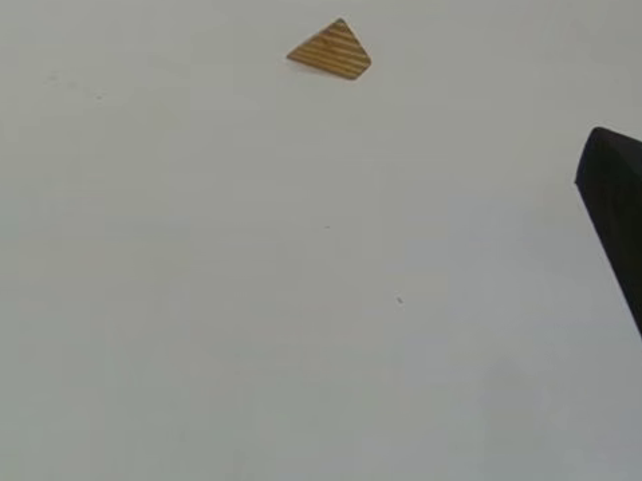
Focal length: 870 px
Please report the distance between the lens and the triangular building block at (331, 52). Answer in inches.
21.5
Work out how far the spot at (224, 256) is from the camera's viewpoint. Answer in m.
0.410
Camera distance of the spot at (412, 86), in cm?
52.4
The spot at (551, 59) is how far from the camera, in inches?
21.9
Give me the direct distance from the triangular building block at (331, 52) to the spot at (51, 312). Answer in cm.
25.9
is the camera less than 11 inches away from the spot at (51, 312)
no
